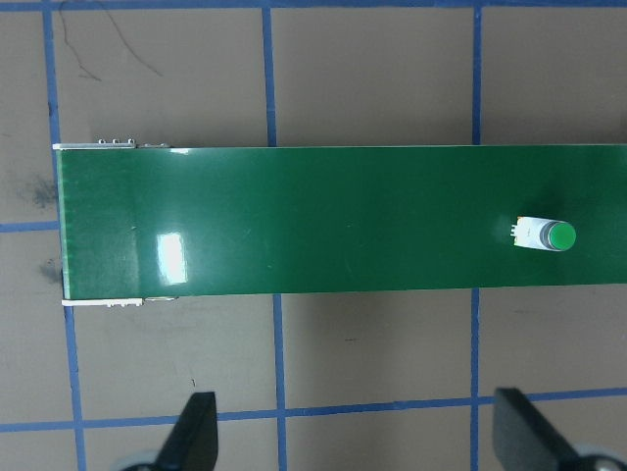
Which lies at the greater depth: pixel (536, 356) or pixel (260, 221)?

Pixel (536, 356).

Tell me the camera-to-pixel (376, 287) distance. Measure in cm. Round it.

47cm.

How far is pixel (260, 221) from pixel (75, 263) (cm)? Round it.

19cm.

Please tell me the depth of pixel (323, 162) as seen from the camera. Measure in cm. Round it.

45cm.

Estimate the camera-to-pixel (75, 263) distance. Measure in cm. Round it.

45cm.

